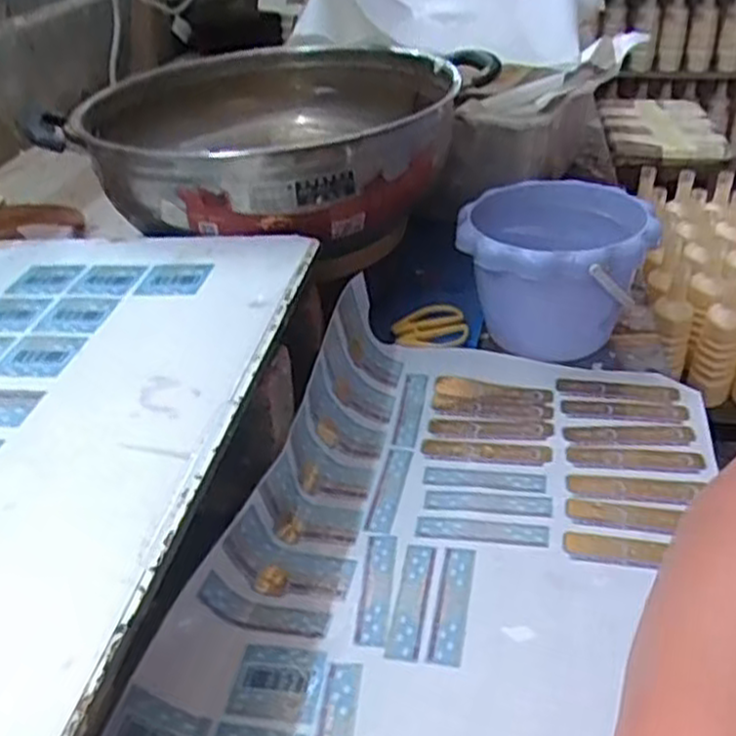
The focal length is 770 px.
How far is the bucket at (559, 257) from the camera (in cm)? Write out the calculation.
Edges: (454, 240), (659, 240)
True size ≈ 17.5 cm
Apparent size = 659 - 454 = 205 px
Distance from the camera = focal length * true size / apparent size = 770 * 17.5 / 205 = 65.7 cm
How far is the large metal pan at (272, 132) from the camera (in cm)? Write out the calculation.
Edges: (23, 129), (450, 147)
True size ≈ 37.0 cm
Apparent size = sqrt((450 - 23)^2 + (147 - 129)^2) = 427 px
Distance from the camera = focal length * true size / apparent size = 770 * 37.0 / 427 = 66.7 cm
